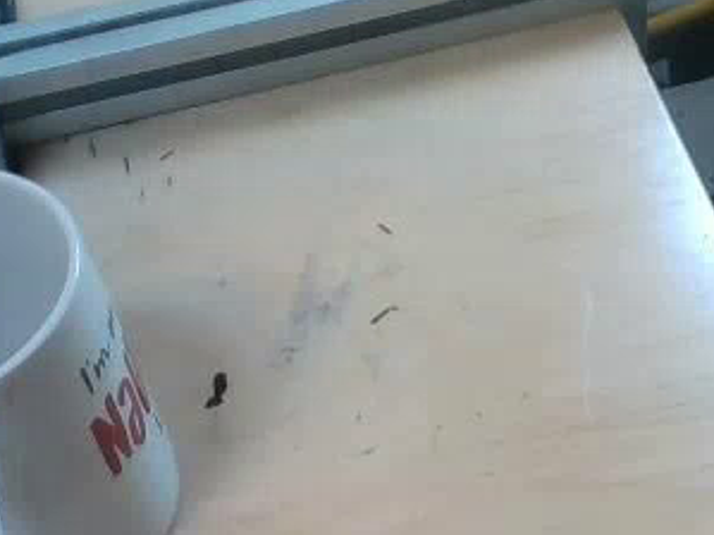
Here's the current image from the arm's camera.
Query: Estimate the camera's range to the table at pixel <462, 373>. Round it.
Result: 43 cm.
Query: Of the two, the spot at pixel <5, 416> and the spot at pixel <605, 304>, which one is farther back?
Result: The spot at pixel <605, 304>.
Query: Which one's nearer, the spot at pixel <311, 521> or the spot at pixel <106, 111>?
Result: The spot at pixel <311, 521>.
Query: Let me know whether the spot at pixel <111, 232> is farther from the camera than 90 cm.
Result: Nope.
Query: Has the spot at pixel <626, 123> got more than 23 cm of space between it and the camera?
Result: Yep.
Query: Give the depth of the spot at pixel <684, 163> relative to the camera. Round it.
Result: 48 cm.
